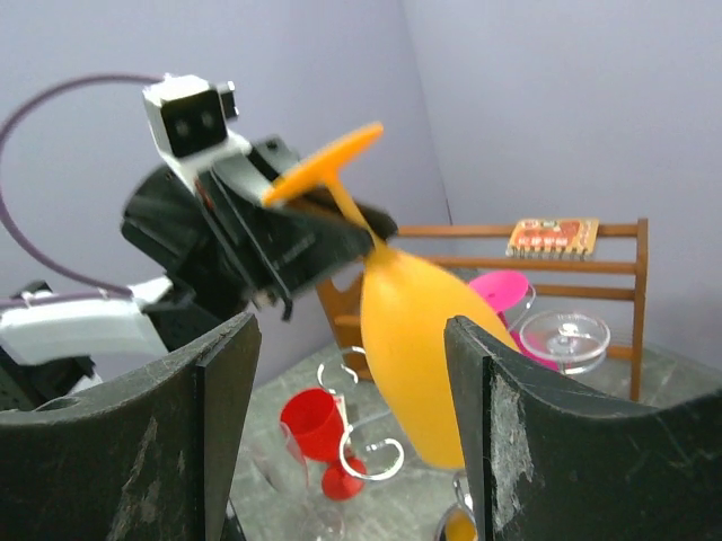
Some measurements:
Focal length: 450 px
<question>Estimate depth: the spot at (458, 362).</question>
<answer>126 mm</answer>
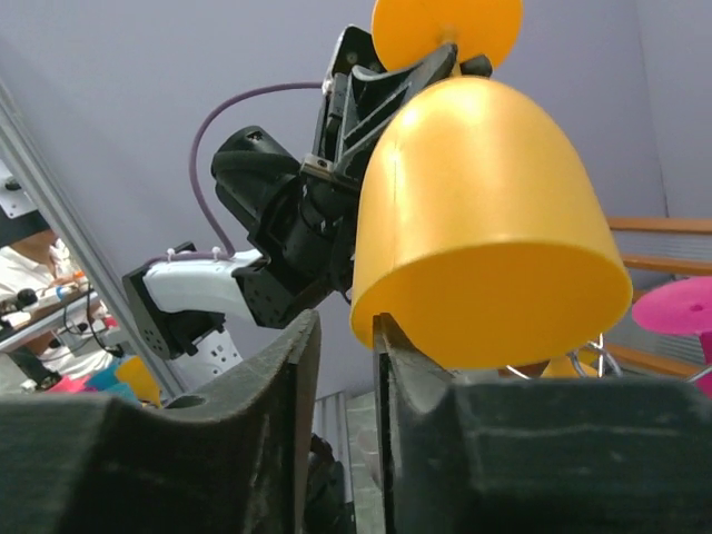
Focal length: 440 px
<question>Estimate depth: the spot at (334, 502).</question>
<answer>622 mm</answer>
